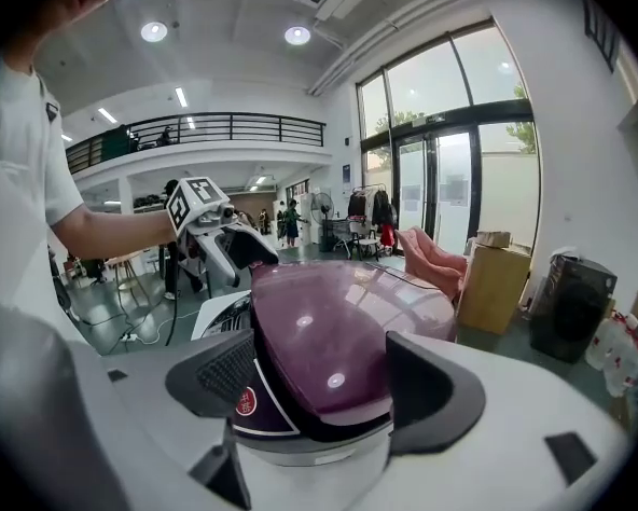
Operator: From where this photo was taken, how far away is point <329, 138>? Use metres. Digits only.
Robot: 4.12
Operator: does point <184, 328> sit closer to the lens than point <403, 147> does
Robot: Yes.
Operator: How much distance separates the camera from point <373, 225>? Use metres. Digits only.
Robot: 3.20
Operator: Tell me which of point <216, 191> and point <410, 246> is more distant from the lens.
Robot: point <410, 246>
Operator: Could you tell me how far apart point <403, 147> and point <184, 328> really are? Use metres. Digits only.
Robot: 4.63
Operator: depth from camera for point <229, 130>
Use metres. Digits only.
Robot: 3.12
